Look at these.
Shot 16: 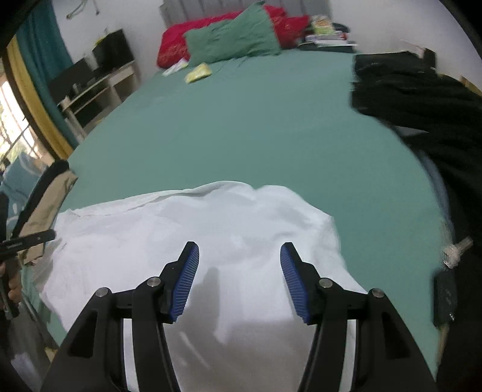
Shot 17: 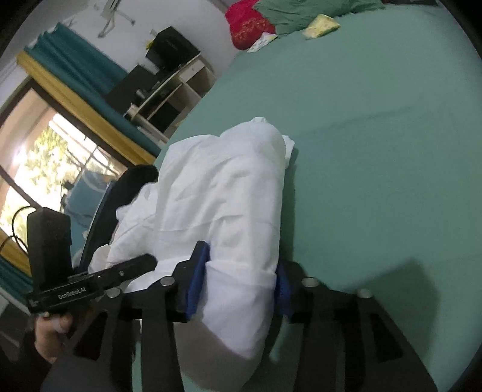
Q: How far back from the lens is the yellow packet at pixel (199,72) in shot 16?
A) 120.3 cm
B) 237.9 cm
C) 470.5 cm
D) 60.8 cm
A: D)
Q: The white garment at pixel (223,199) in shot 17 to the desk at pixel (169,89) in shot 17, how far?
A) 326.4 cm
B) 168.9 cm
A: B)
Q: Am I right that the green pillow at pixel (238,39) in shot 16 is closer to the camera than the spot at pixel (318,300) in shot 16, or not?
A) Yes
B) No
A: B)
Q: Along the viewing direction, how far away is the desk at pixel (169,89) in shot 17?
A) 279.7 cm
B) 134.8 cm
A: B)
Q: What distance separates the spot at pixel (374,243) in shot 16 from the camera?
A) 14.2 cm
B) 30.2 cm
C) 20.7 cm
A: A)
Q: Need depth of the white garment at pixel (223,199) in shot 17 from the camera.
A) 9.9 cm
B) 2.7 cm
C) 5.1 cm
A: A)
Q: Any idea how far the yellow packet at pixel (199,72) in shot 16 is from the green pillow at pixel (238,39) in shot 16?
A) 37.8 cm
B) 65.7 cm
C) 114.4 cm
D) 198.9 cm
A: A)
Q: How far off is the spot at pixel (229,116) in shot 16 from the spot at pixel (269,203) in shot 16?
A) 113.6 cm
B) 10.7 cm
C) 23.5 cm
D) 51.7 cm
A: C)
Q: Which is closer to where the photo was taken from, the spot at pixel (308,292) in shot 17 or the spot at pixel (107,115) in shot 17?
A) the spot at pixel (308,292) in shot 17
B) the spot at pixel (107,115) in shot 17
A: A)
